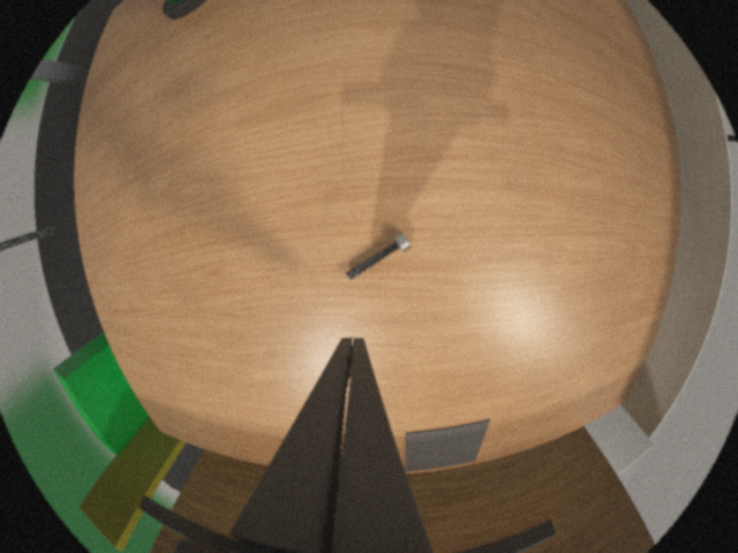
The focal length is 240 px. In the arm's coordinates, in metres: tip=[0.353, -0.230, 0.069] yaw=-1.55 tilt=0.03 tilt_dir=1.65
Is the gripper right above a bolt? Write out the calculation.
Bolt: pixel (379, 256)
Where the gripper would land: (359, 302)
Error right in the picture: about 0.016 m
Error up in the picture: about 0.042 m
Picture right, in the arm's axes = (cos(yaw), sin(yaw)) = (cos(-1.55), sin(-1.55)) = (0.021, -1.000)
Picture up, in the arm's axes = (-sin(yaw), cos(yaw)) = (1.000, 0.021)
Move = error right * picture right + error up * picture up = 0.016 * (0.021, -1.000) + 0.042 * (1.000, 0.021) = (0.042, -0.015) m
Target = tip + move = (0.353, -0.230) + (0.042, -0.015) = (0.395, -0.245) m
Length of the move = sqrt(0.042^2 + (-0.015)^2) = 0.045 m
Lined up (within 0.02 m)? 0.045 >= 0.02, so no
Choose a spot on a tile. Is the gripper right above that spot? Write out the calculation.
Tile: pixel (444, 446)
Where the gripper would land: (359, 302)
Error right in the picture: about 0.109 m
Error up in the picture: about -0.214 m
Picture right, in the arm's axes = (cos(yaw), sin(yaw)) = (cos(-1.55), sin(-1.55)) = (0.021, -1.000)
Picture up, in the arm's axes = (-sin(yaw), cos(yaw)) = (1.000, 0.021)
Move = error right * picture right + error up * picture up = 0.109 * (0.021, -1.000) + (-0.214) * (1.000, 0.021) = (-0.212, -0.113) m
Target = tip + move = (0.353, -0.230) + (-0.212, -0.113) = (0.141, -0.343) m
Length of the move = sqrt((-0.212)^2 + (-0.113)^2) = 0.240 m
Lined up (within 0.02 m)? 0.240 >= 0.02, so no
